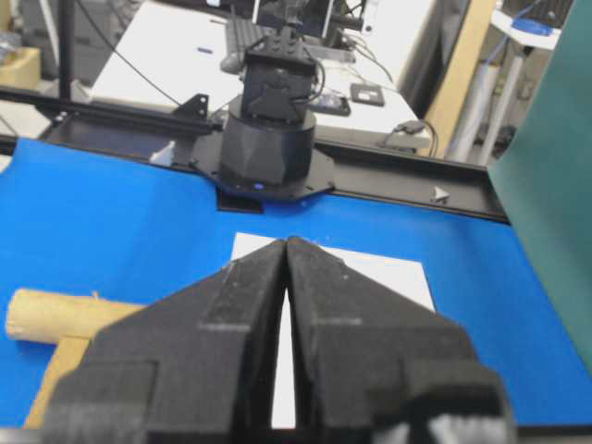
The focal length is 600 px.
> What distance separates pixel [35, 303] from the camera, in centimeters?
49.1 centimeters
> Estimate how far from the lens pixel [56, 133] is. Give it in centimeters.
82.6 centimeters
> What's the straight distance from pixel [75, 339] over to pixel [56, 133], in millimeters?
432 millimeters
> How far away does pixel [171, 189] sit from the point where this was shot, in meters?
0.740 meters
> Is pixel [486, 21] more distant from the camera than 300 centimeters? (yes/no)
no
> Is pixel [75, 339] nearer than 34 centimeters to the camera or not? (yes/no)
no
